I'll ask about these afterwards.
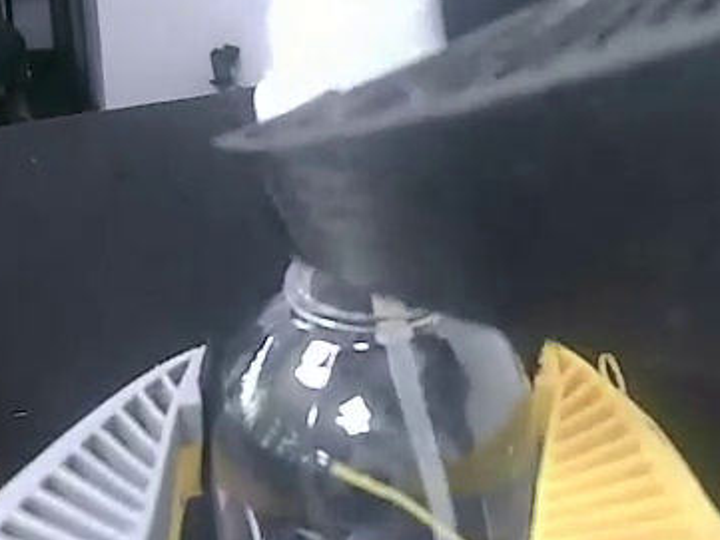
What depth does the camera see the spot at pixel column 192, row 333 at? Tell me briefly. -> The depth is 45.4 cm.
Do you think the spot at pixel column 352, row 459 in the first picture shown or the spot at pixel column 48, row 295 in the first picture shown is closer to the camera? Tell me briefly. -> That would be the spot at pixel column 352, row 459 in the first picture shown.
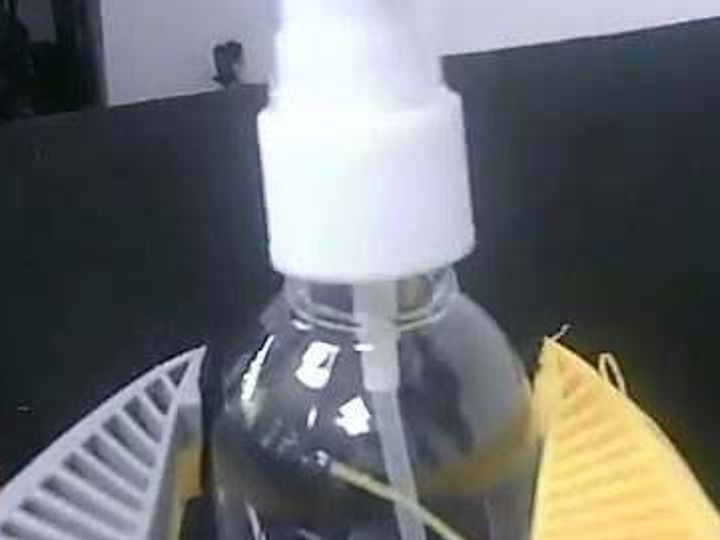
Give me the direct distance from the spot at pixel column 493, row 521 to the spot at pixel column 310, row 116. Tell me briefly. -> The distance is about 5.4 cm.
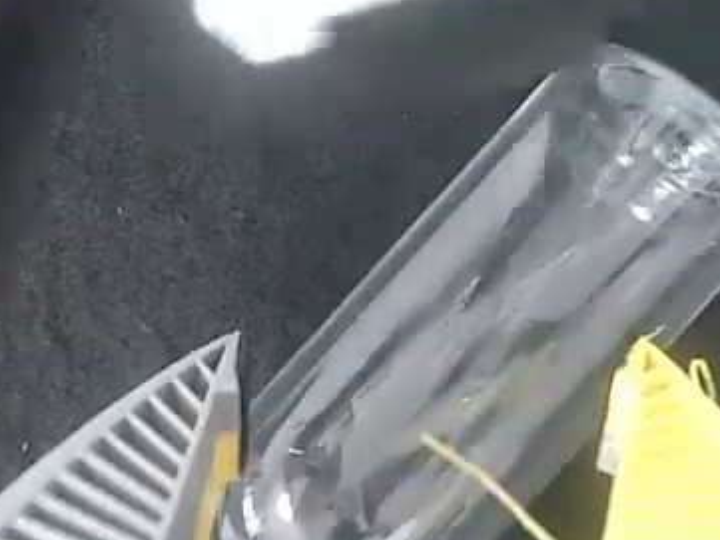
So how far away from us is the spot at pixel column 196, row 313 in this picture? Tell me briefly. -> Close to 22.2 cm.
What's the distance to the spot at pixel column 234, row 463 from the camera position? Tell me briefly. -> 12.1 cm, roughly.
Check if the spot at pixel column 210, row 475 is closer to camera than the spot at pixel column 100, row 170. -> yep
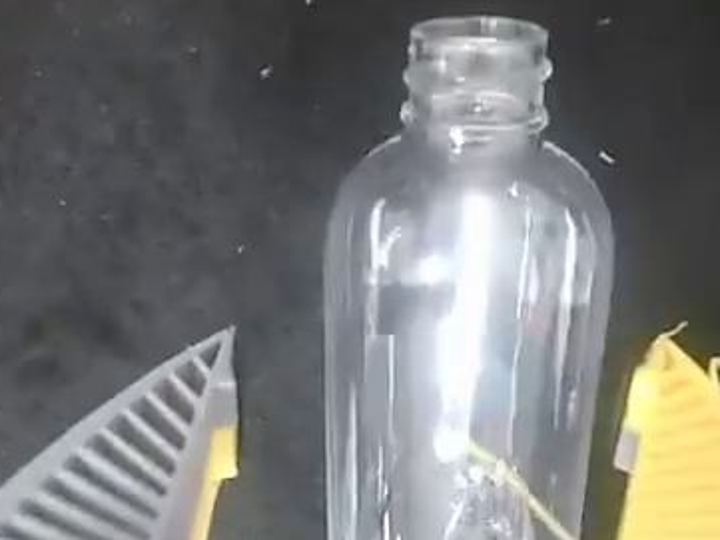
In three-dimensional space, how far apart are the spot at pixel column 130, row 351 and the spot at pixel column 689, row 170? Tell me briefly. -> My estimate is 11.3 cm.
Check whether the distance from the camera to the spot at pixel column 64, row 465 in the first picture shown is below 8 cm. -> nope
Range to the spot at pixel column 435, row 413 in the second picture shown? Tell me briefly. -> The depth is 10.9 cm.
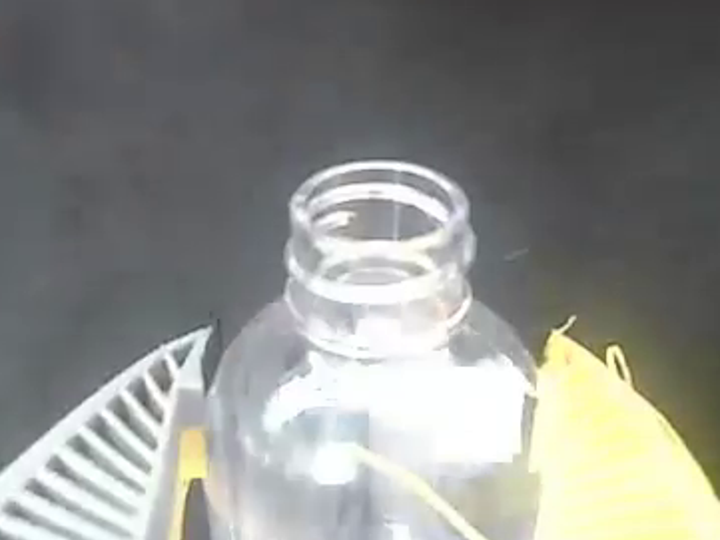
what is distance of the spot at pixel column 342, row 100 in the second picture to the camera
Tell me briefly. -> Looks like 10.3 cm.
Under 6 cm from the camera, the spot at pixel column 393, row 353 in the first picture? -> nope
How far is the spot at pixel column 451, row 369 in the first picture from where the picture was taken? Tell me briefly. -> The depth is 11.7 cm.
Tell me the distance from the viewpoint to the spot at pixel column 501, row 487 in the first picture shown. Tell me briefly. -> Close to 11.8 cm.
